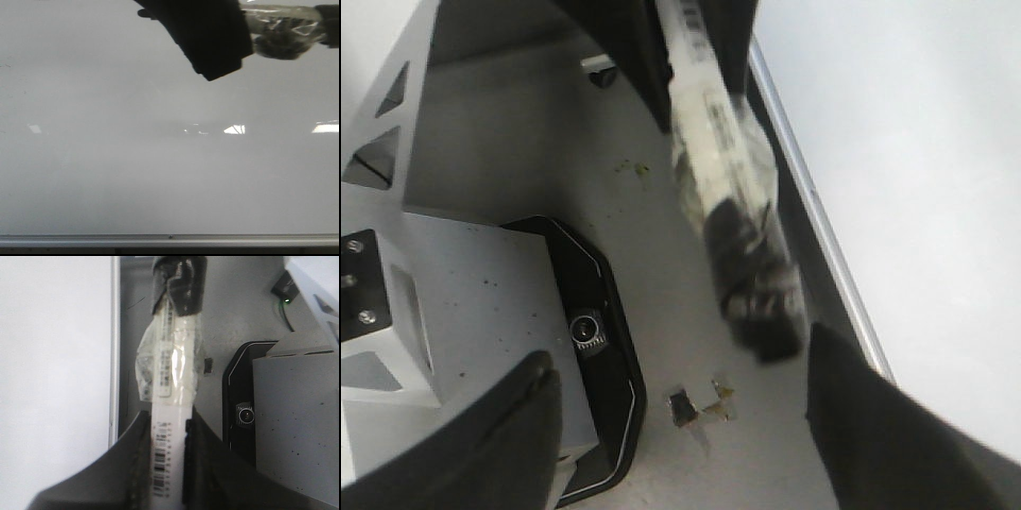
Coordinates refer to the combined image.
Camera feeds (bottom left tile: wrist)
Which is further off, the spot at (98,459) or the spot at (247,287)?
The spot at (247,287)

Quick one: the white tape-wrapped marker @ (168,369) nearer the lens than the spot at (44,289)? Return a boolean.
True

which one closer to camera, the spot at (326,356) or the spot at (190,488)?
The spot at (190,488)

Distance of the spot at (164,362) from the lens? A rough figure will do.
10cm

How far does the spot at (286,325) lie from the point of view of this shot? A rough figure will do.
104cm

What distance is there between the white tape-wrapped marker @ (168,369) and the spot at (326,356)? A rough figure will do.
52cm

